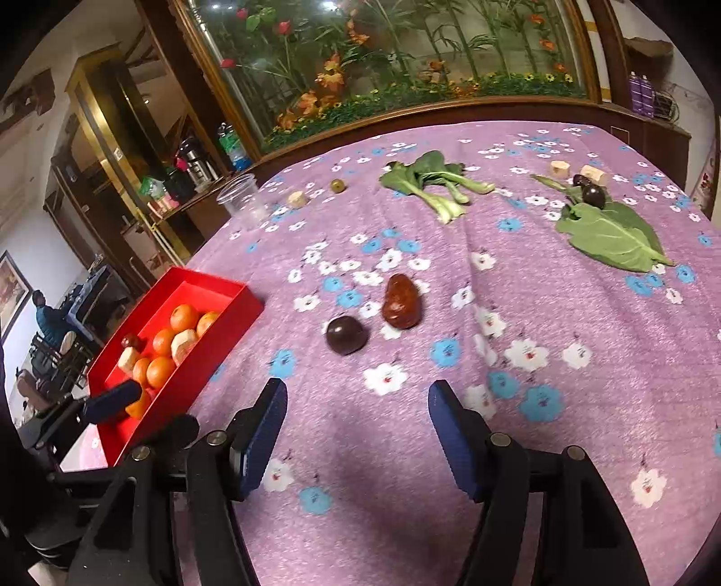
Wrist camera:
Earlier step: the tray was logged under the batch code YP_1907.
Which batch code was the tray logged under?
The tray was logged under batch code YP_1907.
In this image, which is closer: pixel x=442, y=83 or the bok choy at x=432, y=180? Tell me briefly.
I'd say the bok choy at x=432, y=180.
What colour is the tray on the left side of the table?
Bright red
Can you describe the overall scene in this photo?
A robot gripper is held over a table covered with a floral cloth, where small fruit-like items and leafy greens are scattered. A tray holding round orange items sits on the left, and a clear plastic cup stands farther back. Behind the table are a large framed panel showing plants and flowers and, off to the left, a room with a seated person.
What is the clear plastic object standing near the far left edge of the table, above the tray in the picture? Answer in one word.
Cup
Give me the range from the camera to the dark round plum at x=345, y=335. Use inches. Tell me briefly.
I'd estimate 7.1 in.
